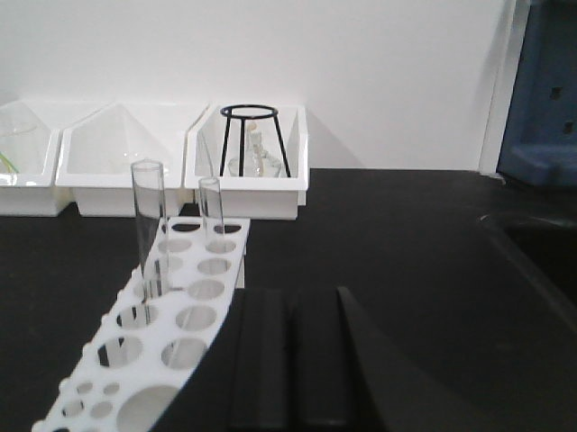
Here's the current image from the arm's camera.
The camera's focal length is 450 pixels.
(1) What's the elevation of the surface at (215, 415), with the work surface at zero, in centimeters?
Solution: 21 centimetres
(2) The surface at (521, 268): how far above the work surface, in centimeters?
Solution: 0 centimetres
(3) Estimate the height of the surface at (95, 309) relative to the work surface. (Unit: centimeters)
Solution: 0 centimetres
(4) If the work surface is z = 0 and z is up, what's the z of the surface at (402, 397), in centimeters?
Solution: 21 centimetres
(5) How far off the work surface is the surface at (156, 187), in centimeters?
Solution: 17 centimetres
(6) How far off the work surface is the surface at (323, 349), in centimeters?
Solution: 20 centimetres
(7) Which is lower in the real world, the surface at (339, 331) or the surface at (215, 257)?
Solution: The surface at (215, 257)
